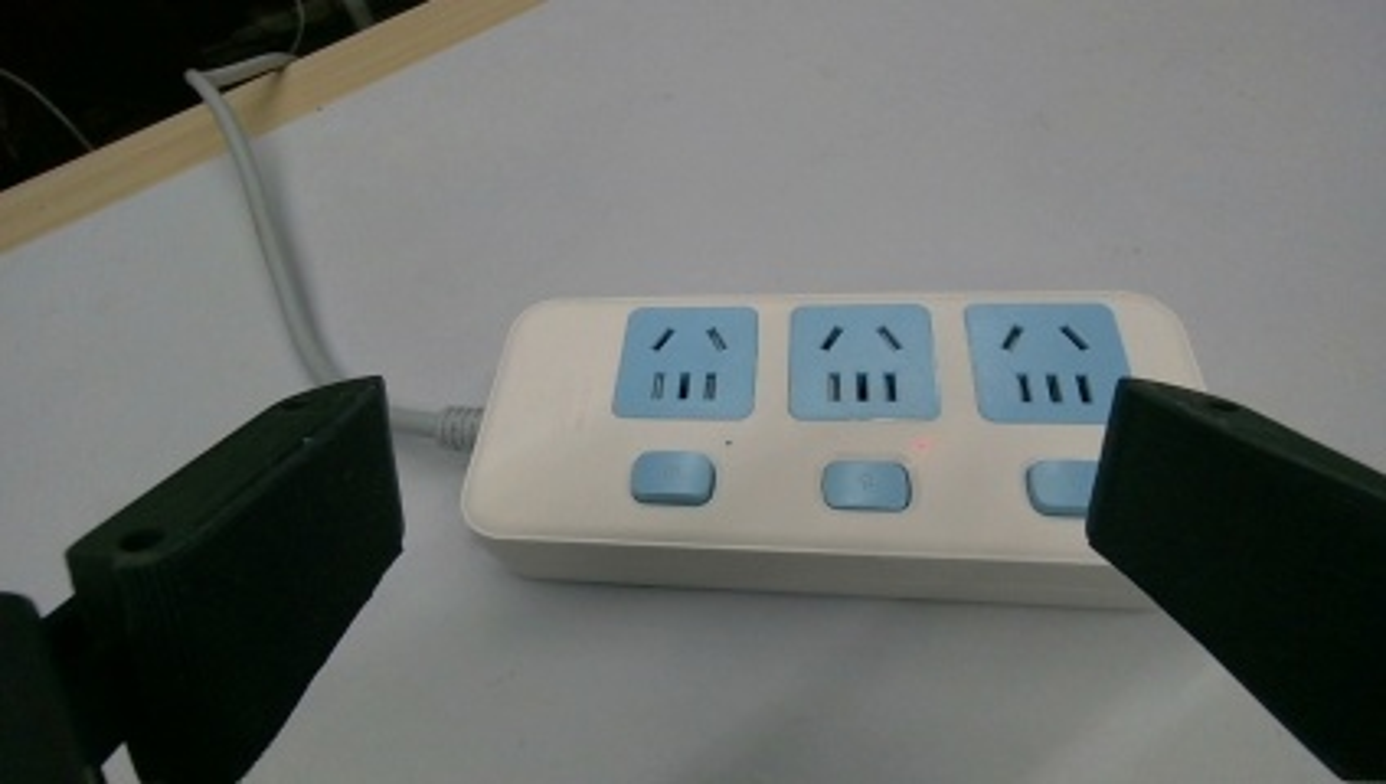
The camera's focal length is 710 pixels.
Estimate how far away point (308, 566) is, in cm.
7.4
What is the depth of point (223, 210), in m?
0.288
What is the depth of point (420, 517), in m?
0.195
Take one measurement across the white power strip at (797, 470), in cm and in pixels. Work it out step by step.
True size ≈ 7.2 cm
Endpoints: (797, 295), (797, 589)
Apparent size = 589 - 295 = 294 px
